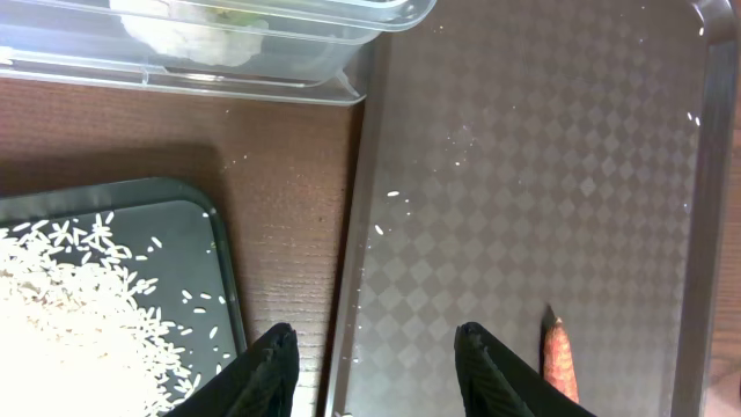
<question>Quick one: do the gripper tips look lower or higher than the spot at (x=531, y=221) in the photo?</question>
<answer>lower</answer>
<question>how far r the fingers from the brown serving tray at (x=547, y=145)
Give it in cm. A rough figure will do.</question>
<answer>around 22 cm</answer>
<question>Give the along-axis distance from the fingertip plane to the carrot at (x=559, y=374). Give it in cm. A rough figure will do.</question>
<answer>around 10 cm</answer>
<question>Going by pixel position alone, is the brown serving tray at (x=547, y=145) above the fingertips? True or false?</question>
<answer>true</answer>
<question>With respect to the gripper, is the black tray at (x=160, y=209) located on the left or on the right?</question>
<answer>left</answer>
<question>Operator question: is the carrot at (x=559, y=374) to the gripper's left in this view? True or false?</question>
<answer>false</answer>
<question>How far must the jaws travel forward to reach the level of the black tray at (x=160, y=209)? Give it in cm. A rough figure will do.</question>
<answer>around 10 cm</answer>
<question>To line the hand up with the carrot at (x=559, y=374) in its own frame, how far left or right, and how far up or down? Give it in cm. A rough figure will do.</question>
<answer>12 cm to the right; 13 cm down</answer>
